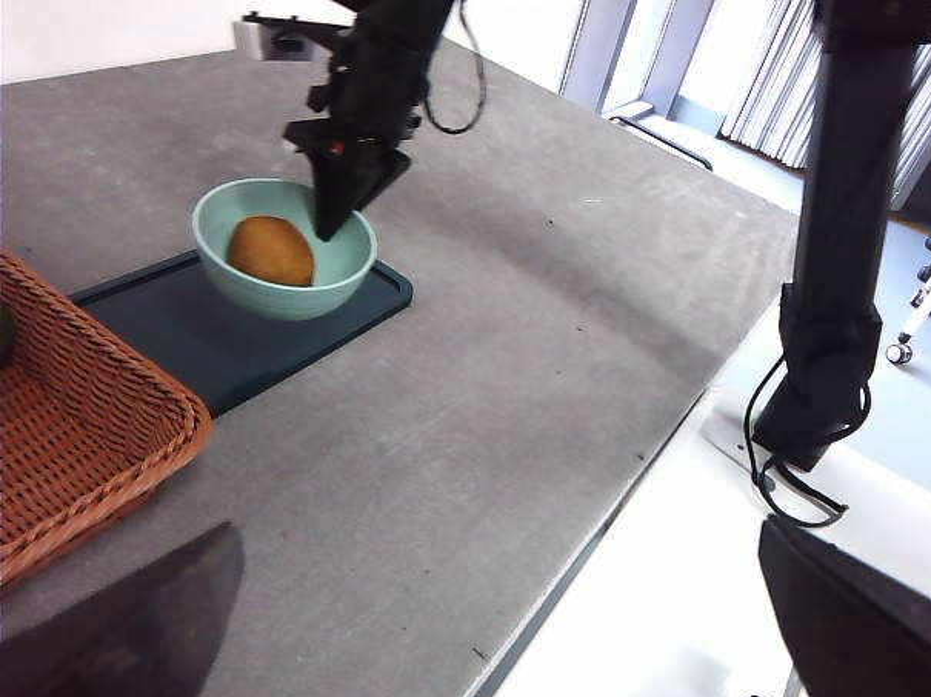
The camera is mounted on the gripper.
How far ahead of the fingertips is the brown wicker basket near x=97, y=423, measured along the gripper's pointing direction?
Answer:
30.1 centimetres.
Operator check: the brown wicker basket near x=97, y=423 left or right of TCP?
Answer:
Left.
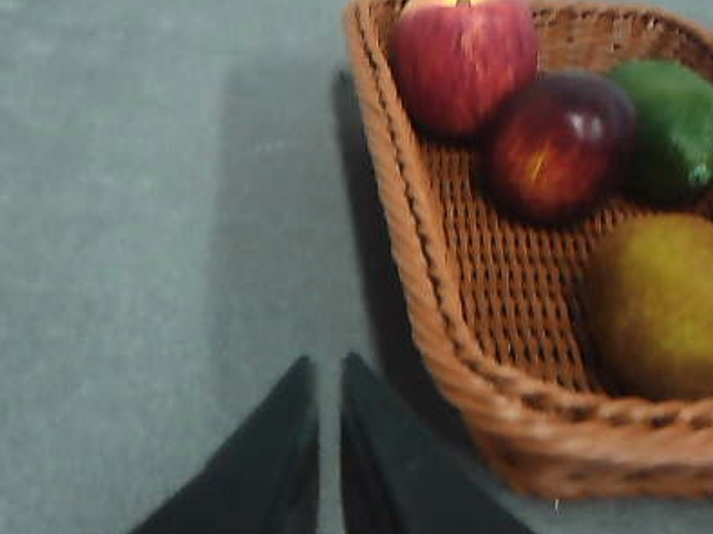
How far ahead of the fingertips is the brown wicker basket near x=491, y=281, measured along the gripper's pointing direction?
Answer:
18.0 centimetres.
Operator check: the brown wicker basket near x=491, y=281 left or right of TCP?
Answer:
Right.
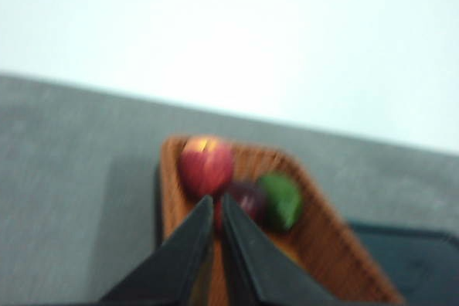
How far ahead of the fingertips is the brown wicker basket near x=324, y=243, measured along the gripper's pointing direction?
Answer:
20.3 centimetres.
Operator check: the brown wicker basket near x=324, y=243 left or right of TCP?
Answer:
Right.
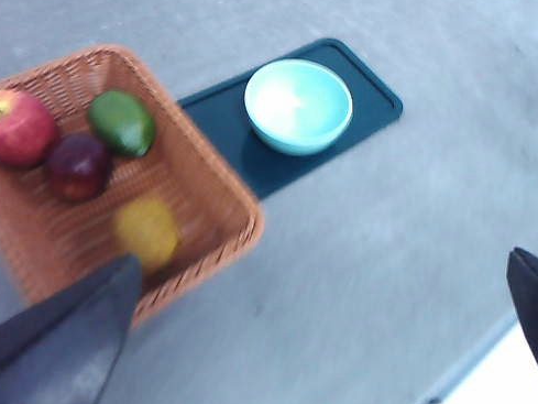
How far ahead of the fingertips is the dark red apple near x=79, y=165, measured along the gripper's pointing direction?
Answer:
32.2 centimetres.
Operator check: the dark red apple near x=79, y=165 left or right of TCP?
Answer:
Left.
